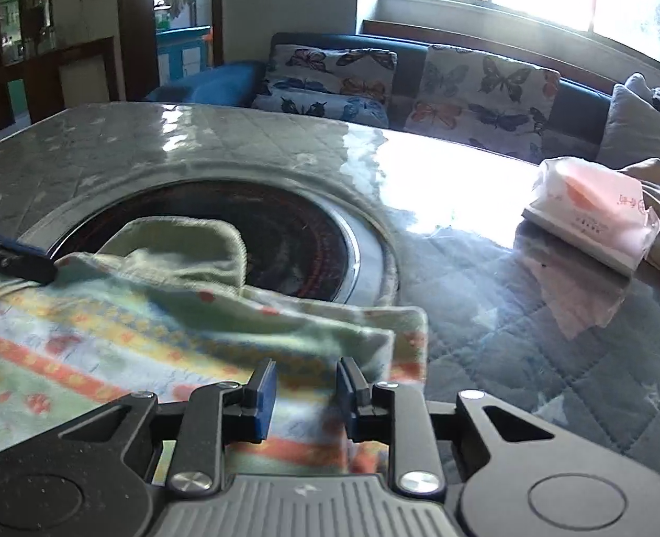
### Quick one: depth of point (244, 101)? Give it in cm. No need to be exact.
165 cm.

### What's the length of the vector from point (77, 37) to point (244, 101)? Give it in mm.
1847 mm.

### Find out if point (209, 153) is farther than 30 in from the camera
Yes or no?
No.

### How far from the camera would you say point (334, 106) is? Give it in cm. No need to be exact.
157 cm.

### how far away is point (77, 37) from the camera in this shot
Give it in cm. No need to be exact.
210 cm.

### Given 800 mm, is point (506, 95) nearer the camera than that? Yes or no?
No.

